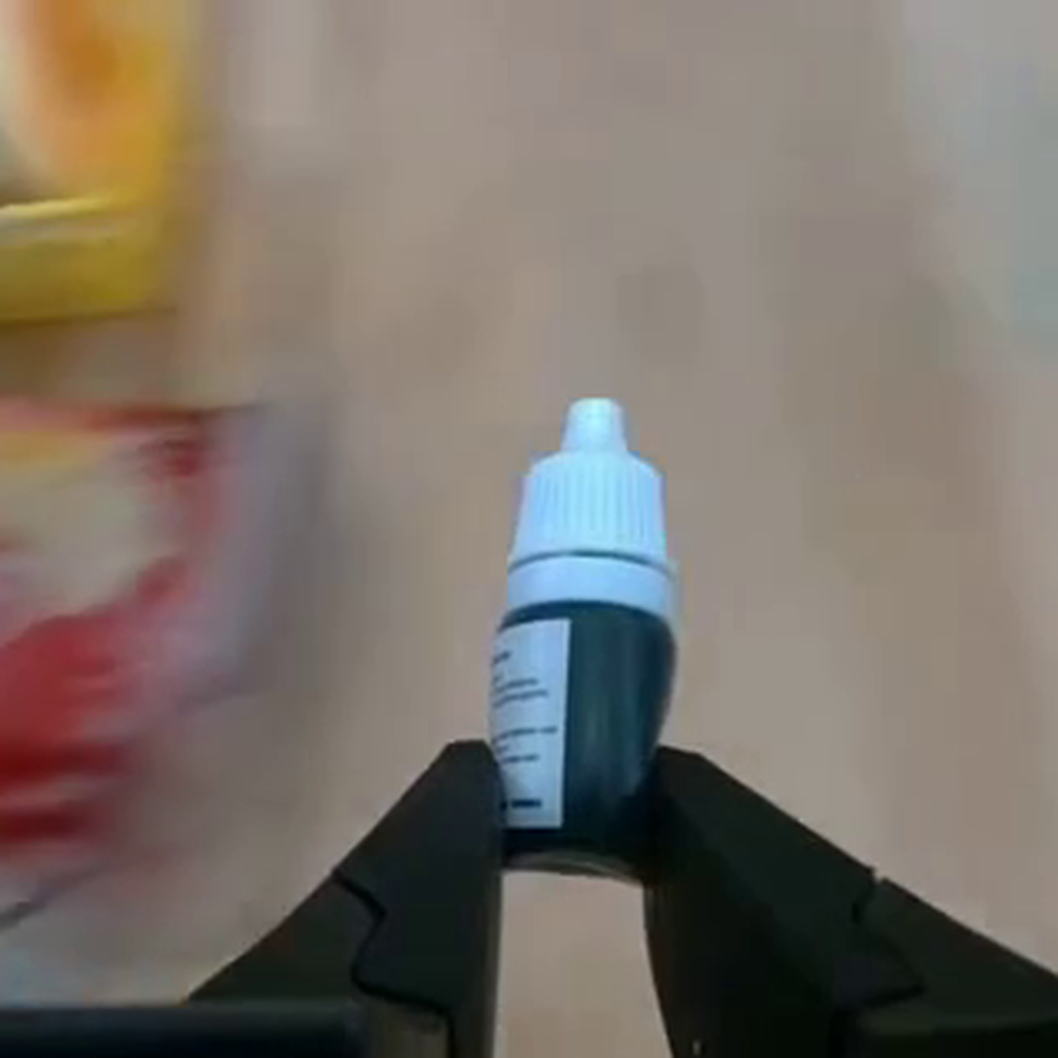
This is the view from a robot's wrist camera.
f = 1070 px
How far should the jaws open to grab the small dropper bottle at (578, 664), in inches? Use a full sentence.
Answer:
For the small dropper bottle at (578, 664), the width is 0.7 in.
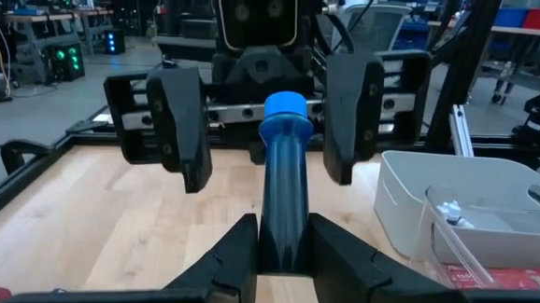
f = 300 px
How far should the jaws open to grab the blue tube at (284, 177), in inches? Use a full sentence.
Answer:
For the blue tube at (284, 177), the width is 0.6 in.
